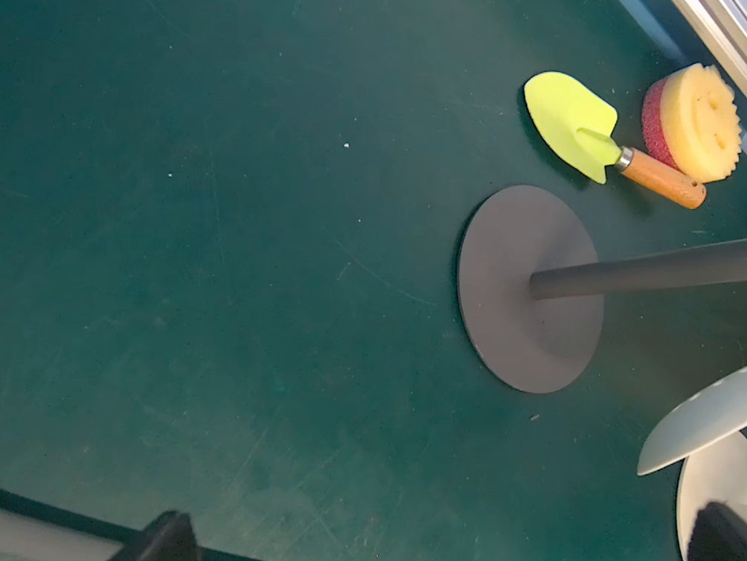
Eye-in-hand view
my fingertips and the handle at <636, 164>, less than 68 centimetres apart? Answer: Yep.
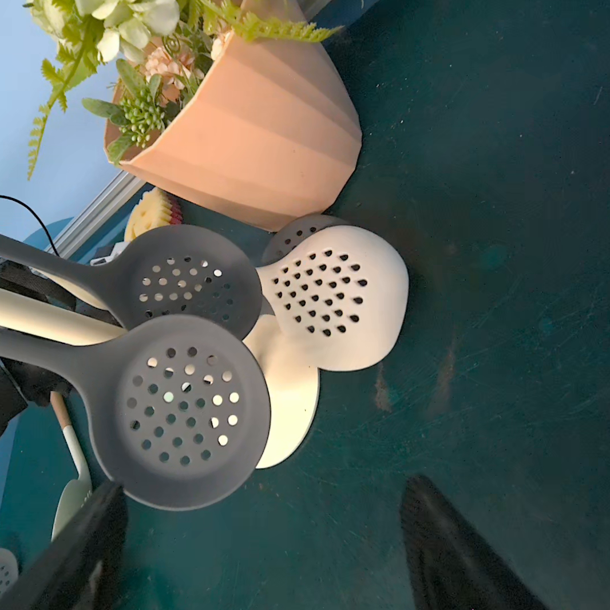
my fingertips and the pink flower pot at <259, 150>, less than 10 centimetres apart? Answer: Nope.
